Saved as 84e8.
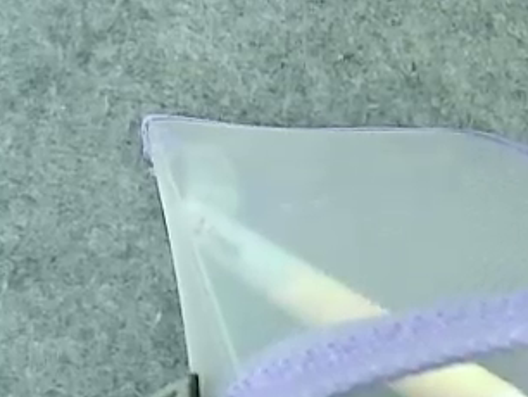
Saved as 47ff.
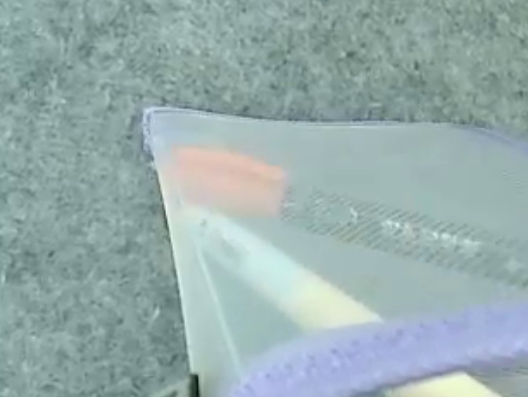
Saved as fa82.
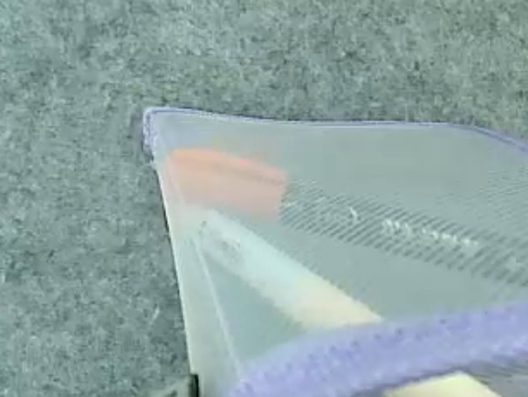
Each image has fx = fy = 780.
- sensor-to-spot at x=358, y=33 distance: 32.3 cm
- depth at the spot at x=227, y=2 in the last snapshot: 30.9 cm
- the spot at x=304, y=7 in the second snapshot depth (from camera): 31.8 cm
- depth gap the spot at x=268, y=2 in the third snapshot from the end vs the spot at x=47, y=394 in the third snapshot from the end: 5.2 cm
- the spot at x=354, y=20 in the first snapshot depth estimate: 32.6 cm
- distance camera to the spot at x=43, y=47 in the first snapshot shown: 28.8 cm
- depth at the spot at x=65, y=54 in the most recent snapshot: 28.7 cm
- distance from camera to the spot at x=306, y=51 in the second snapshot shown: 31.5 cm
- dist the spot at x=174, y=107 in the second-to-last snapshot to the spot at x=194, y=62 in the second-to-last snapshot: 1.9 cm
